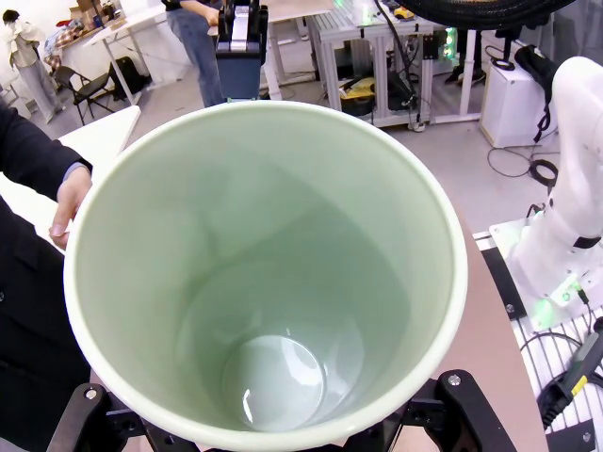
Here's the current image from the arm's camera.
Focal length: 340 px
Pixel (402,249) — depth in cm?
About 10.9 cm
I'd like to know the distance between pixel (484,56) and the pale green cup at (273,282). I need it in cm.
About 284.9 cm
Which is farther away in this picture, pixel (455,76) or the pale green cup at (273,282)?
Pixel (455,76)
